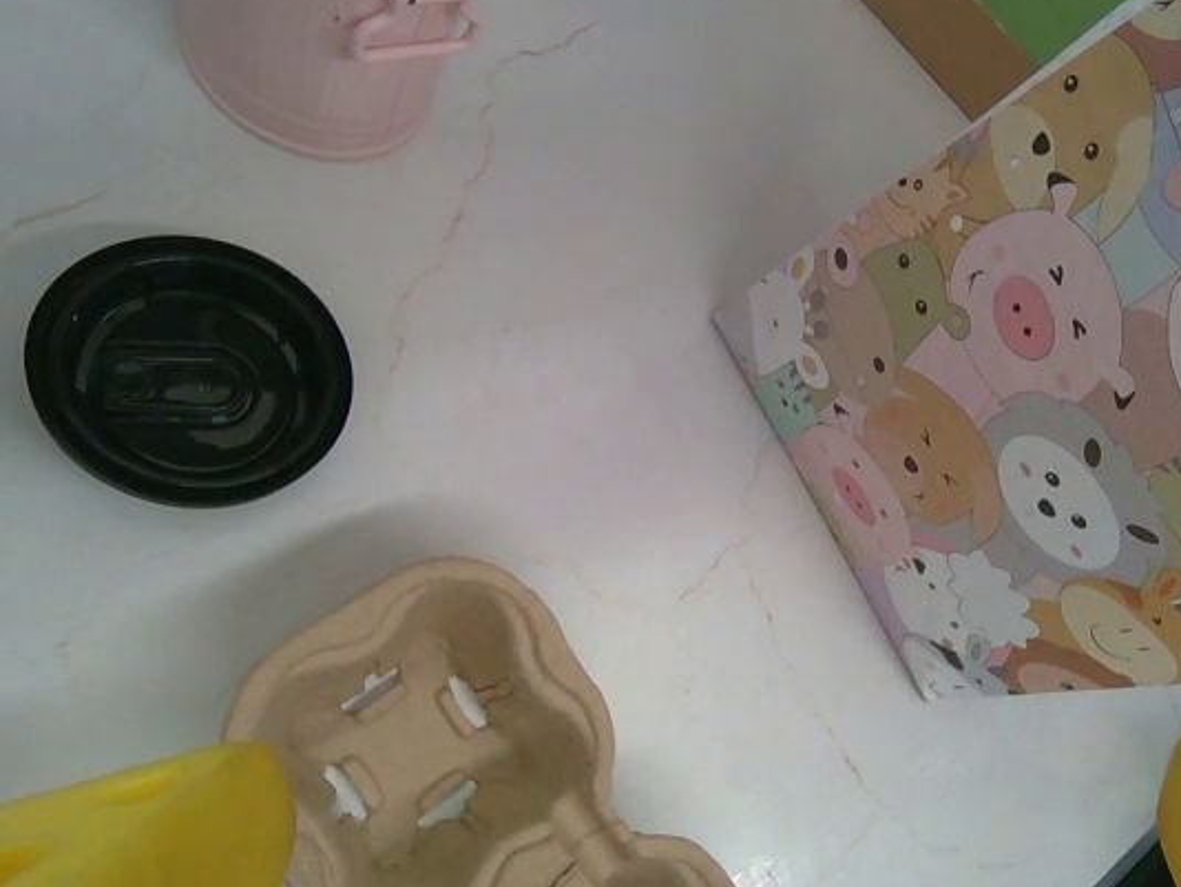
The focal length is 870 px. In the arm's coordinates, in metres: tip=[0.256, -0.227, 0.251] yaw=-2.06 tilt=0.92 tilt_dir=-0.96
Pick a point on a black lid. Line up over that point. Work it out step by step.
Black lid: at (189, 374)
Spot straight below the gripper: (361, 778)
Offset right in the picture ≈ -0.070 m
Offset up in the picture ≈ 0.126 m
Picture right, in the arm's axes = (cos(yaw), sin(yaw)) = (cos(-2.06), sin(-2.06)) = (-0.470, -0.883)
Picture up, in the arm's axes = (-sin(yaw), cos(yaw)) = (0.883, -0.470)
Move = offset right × picture right + offset up × picture up = -0.070 × (-0.470, -0.883) + 0.126 × (0.883, -0.470) = (0.144, 0.003) m
Goal = tip + move = (0.256, -0.227) + (0.144, 0.003) = (0.400, -0.224) m
Distance to move = √(0.144² + 0.003²) = 0.144 m
Already lined up (within 0.02 m)? 0.144 ≥ 0.02, so no
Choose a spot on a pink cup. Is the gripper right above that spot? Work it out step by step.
Pink cup: at (321, 36)
Spot straight below the gripper: (361, 778)
Offset right in the picture ≈ -0.050 m
Offset up in the picture ≈ 0.224 m
Picture right, in the arm's axes = (cos(yaw), sin(yaw)) = (cos(-2.06), sin(-2.06)) = (-0.470, -0.883)
Picture up, in the arm's axes = (-sin(yaw), cos(yaw)) = (0.883, -0.470)
Move = offset right × picture right + offset up × picture up = -0.050 × (-0.470, -0.883) + 0.224 × (0.883, -0.470) = (0.221, -0.061) m
Goal = tip + move = (0.256, -0.227) + (0.221, -0.061) = (0.477, -0.288) m
Distance to move = √(0.221² + (-0.061)²) = 0.229 m
Lined up (within 0.02 m)? 0.229 ≥ 0.02, so no
